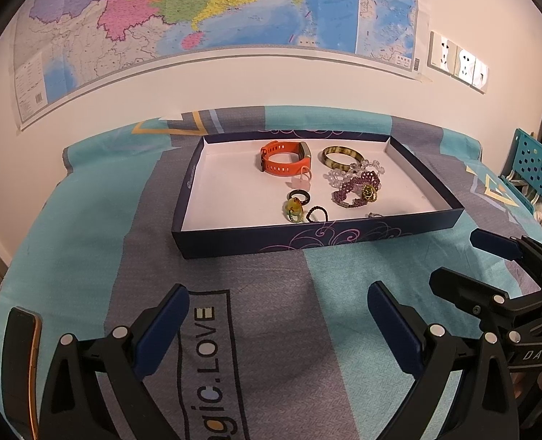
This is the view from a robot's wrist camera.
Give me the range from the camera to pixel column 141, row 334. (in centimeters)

6.3

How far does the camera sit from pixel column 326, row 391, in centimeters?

10.2

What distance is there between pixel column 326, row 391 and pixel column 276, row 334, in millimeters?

51

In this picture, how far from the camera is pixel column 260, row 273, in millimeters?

167

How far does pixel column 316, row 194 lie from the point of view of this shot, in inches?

9.3

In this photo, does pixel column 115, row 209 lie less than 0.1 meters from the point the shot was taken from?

No.

